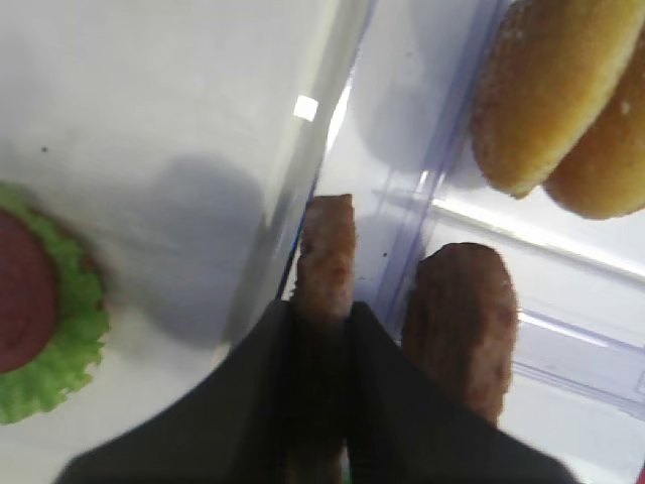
- Which is closer: pixel <332, 170>, pixel <264, 318>?
A. pixel <264, 318> B. pixel <332, 170>
- A
- quick q: pixel <195, 285> under 160 mm from the cam?
A. No B. Yes
- A
- Depth of pixel <470, 38> from the viewer?
A. 1070 mm B. 391 mm C. 237 mm D. 647 mm
- C
